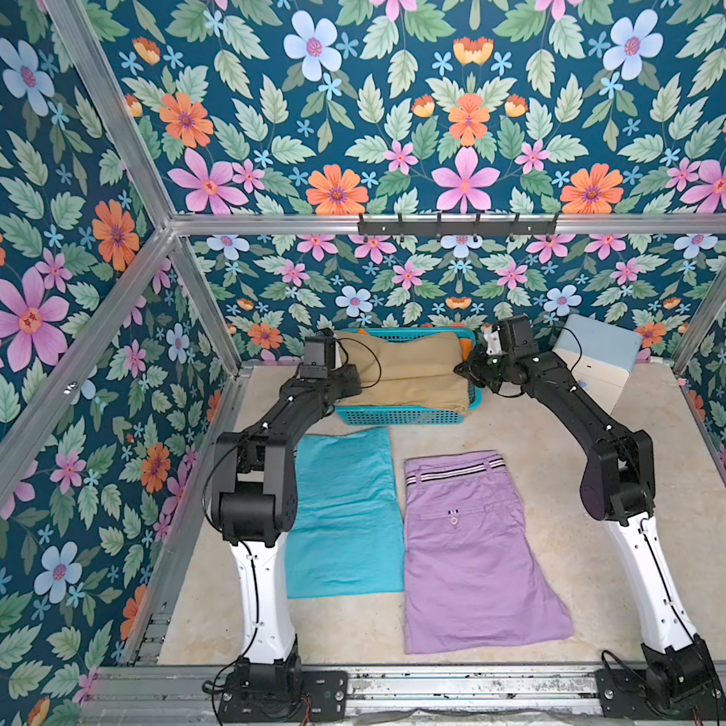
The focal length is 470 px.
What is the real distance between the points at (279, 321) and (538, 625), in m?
0.89
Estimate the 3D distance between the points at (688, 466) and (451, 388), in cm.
55.3
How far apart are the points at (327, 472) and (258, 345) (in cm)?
45.0
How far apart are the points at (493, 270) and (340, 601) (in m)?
0.76
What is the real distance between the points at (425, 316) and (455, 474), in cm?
40.8
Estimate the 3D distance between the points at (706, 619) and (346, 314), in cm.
98.1
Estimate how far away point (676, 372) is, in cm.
125.7
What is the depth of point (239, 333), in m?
1.19
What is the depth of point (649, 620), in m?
0.67
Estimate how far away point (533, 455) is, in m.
1.05
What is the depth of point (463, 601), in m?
0.83
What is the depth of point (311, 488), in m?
0.97
